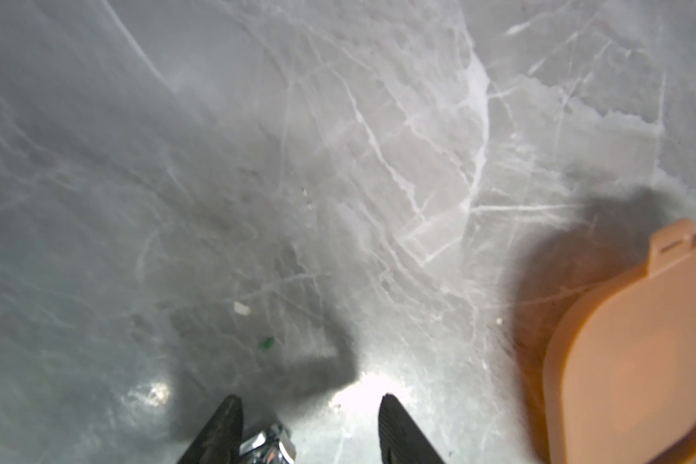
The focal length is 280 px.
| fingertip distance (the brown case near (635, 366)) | 13.3 centimeters |
